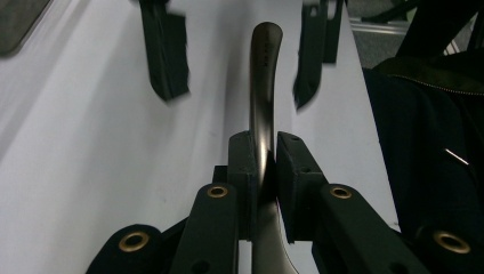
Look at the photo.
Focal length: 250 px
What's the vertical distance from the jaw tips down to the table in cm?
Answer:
3.8 cm
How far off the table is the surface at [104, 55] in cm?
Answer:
0.0 cm
